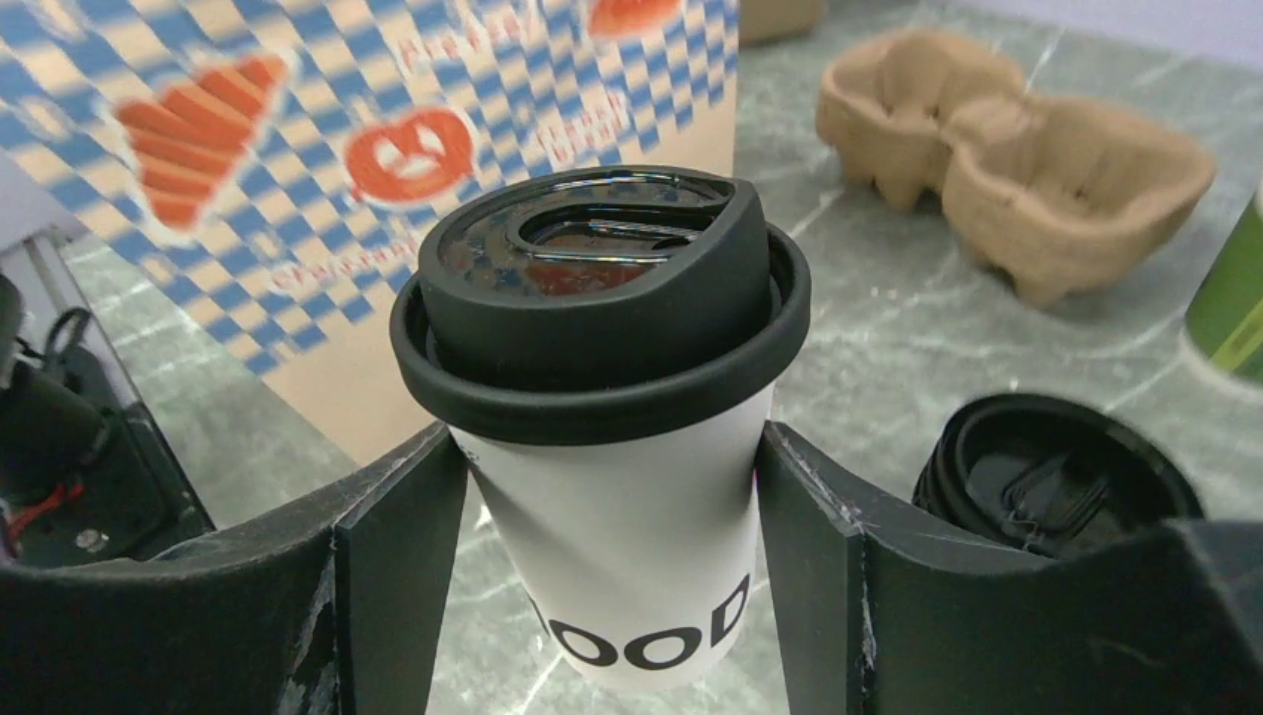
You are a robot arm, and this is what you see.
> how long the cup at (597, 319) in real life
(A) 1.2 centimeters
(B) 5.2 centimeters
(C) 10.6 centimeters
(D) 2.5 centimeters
(C) 10.6 centimeters
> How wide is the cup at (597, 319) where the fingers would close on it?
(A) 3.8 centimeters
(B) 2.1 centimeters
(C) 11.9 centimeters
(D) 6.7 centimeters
(D) 6.7 centimeters
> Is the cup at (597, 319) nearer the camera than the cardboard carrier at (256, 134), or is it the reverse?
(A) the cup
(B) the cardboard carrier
(A) the cup
